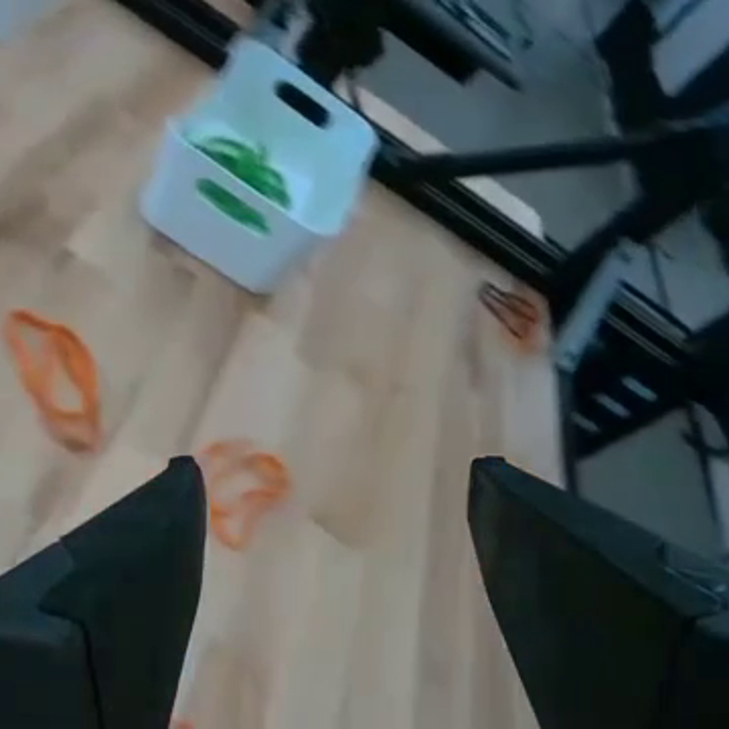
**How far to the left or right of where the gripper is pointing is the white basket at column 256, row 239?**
Should be 0.029 meters left.

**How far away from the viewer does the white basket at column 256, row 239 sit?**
About 0.465 meters.

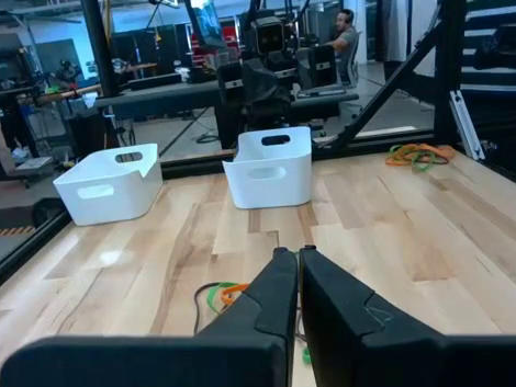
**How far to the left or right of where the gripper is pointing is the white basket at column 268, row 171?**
Should be 0.007 meters left.

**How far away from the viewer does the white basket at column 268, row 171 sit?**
About 0.534 meters.

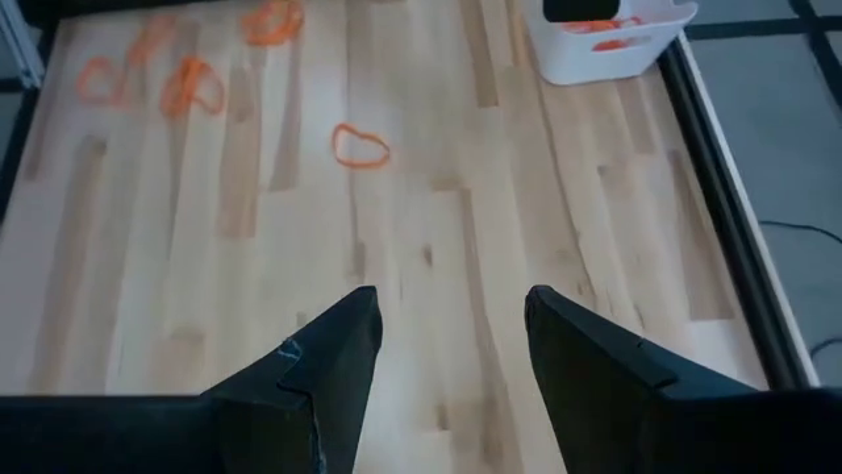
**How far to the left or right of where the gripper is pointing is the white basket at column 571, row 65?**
Should be 0.148 meters right.

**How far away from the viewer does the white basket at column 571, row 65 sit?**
About 0.444 meters.

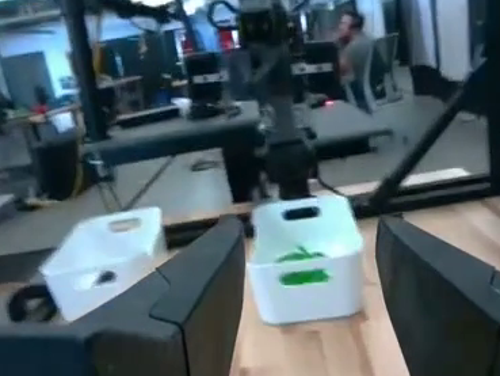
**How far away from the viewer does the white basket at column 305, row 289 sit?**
About 0.496 meters.

